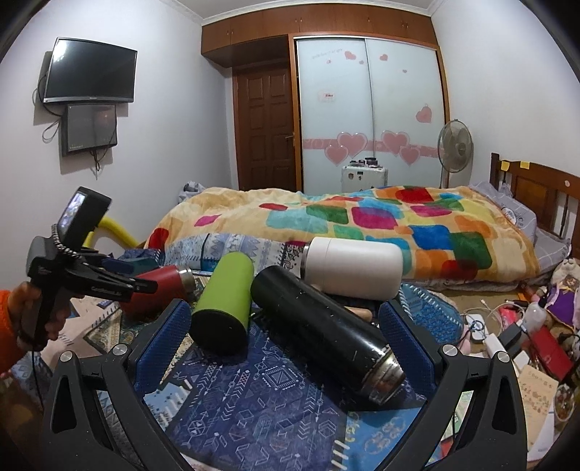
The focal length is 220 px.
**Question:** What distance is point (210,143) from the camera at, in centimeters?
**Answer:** 228.7

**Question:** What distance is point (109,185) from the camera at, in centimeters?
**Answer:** 108.1

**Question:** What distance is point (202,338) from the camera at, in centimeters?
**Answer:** 21.2

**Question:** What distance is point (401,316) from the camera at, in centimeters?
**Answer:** 9.1

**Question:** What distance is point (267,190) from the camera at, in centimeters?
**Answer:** 111.1

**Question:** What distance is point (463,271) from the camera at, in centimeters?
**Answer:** 51.1

